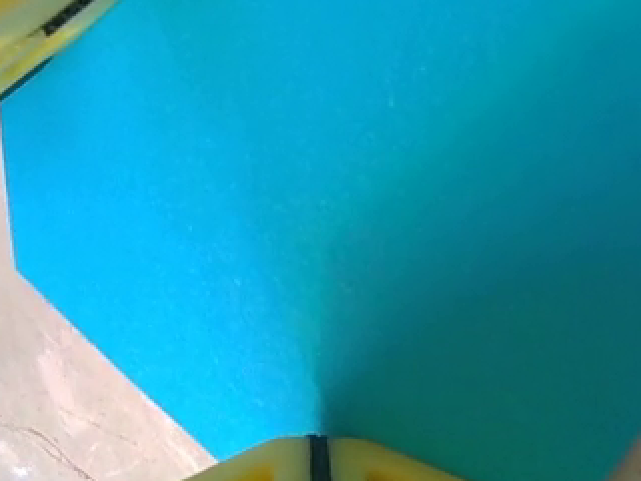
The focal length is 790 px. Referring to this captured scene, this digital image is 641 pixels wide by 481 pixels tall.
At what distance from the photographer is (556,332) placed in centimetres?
6.5

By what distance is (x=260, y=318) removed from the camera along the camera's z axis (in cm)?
9.3

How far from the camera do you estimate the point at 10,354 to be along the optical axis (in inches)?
6.28

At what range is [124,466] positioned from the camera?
142 millimetres

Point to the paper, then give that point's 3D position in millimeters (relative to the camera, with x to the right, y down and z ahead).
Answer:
(522, 104), at (15, -10, 59)

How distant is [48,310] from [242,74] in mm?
76

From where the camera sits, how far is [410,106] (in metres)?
0.066

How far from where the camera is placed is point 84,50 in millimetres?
96

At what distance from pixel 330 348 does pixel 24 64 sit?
46 mm

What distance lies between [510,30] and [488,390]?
0.110 ft

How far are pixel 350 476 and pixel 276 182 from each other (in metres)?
0.031

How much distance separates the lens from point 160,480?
13.3cm

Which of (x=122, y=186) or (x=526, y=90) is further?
(x=122, y=186)

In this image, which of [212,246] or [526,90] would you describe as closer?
[526,90]

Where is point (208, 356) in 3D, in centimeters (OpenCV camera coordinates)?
(-1.5, 1.5, 10.5)

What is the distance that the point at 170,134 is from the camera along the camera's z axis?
0.091m

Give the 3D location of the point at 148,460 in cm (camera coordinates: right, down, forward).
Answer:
(-2.9, 3.7, 13.4)

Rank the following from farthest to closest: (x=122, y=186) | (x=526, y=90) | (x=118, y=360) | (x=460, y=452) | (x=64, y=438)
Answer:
(x=64, y=438), (x=118, y=360), (x=122, y=186), (x=460, y=452), (x=526, y=90)
